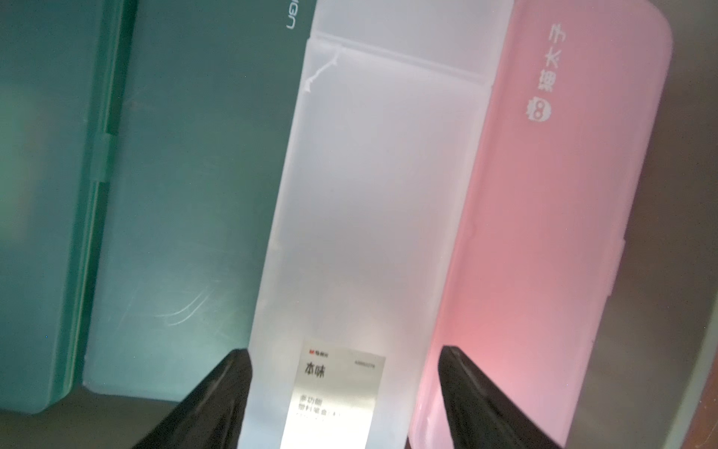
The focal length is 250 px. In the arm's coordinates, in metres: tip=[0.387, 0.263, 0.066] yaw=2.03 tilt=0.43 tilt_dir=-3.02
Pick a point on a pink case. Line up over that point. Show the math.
Pink case: at (587, 53)
Going straight down, the gripper lands at: (348, 354)
Error right in the picture ~ 0.105 m
Error up in the picture ~ 0.119 m
Picture right, in the arm's axes = (cos(yaw), sin(yaw)) = (cos(2.03), sin(2.03)) = (-0.443, 0.896)
Picture up, in the arm's axes = (-sin(yaw), cos(yaw)) = (-0.896, -0.443)
Move = error right * picture right + error up * picture up = 0.105 * (-0.443, 0.896) + 0.119 * (-0.896, -0.443) = (-0.153, 0.041) m
Target = tip + move = (0.387, 0.263) + (-0.153, 0.041) = (0.234, 0.304) m
Length of the move = sqrt((-0.153)**2 + 0.041**2) = 0.158 m
Lined up before moving (within 0.02 m)? 0.158 >= 0.02, so no
